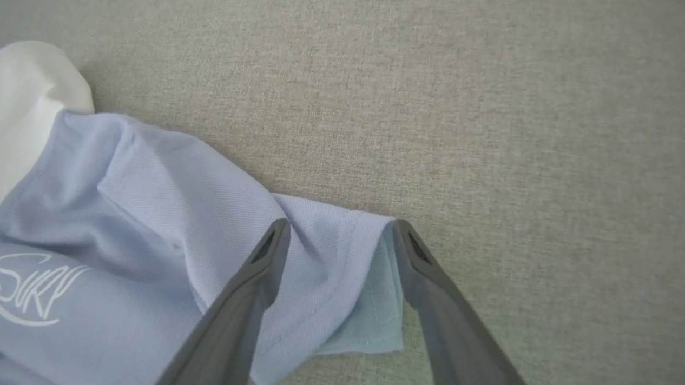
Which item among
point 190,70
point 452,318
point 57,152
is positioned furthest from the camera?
point 190,70

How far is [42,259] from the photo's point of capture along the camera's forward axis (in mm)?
124

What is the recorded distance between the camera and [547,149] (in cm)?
12.5

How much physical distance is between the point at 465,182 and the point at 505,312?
5.9 cm

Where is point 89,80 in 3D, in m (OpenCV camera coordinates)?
(-0.190, -0.085, 0.192)

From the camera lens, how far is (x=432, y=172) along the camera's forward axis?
13.1 cm

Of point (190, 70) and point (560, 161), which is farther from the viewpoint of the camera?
point (190, 70)

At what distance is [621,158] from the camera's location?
0.119 m

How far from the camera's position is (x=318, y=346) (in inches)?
4.01

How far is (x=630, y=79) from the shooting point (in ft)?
0.419

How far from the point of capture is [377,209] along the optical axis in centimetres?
13.0

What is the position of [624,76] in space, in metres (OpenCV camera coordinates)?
(0.143, -0.059, 0.129)

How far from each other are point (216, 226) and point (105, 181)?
0.053 meters

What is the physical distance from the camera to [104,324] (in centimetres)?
10.5

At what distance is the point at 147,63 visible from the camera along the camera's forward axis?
184 mm

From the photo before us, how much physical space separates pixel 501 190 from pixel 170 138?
15.8 centimetres

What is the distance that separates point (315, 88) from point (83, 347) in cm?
16.0

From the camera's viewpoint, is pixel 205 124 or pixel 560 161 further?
pixel 205 124

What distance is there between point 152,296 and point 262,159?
0.081 meters

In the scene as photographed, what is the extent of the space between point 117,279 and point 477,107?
192 millimetres

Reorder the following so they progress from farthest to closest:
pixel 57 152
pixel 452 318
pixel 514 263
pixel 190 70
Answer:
pixel 190 70, pixel 57 152, pixel 514 263, pixel 452 318

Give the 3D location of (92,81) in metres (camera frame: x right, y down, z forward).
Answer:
(-0.186, -0.082, 0.191)

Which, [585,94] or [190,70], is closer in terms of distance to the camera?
[585,94]
